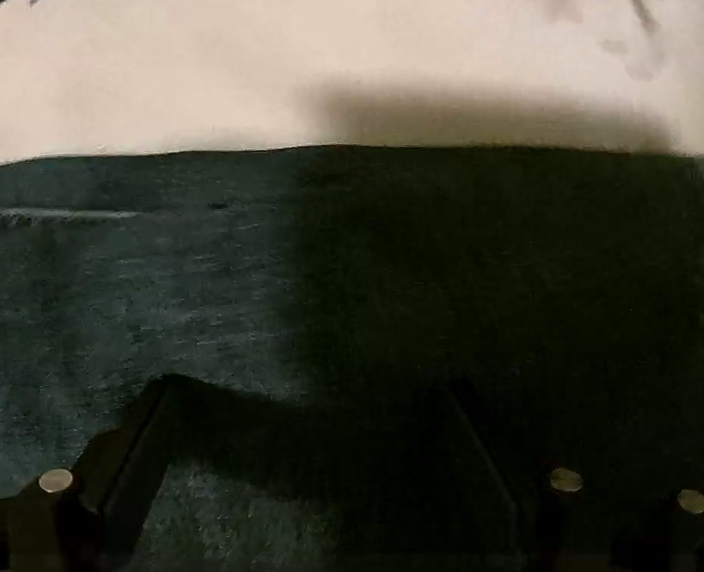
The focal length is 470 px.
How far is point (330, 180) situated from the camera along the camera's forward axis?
0.370 ft

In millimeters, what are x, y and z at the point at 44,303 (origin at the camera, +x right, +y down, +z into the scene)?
(-85, 6, 110)

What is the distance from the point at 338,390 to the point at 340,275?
0.028 metres

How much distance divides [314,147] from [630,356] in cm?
10.1

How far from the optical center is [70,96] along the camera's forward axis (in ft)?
0.385

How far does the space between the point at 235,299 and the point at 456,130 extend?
0.069 m

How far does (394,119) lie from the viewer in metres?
0.112

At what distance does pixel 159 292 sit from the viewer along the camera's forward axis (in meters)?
0.112

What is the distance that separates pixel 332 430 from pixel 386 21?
4.22 inches

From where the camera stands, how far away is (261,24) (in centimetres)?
11.4

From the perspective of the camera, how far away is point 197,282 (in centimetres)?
11.2

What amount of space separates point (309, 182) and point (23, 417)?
0.349 ft

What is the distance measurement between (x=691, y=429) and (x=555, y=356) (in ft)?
0.185

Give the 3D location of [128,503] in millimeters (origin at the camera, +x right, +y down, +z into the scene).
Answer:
(-41, 42, 75)

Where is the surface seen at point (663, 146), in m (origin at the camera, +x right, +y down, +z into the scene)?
(0.091, -0.038, 0.110)

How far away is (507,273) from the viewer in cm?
11.1

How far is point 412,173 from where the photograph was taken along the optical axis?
0.368 ft

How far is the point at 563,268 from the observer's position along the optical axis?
0.111 metres
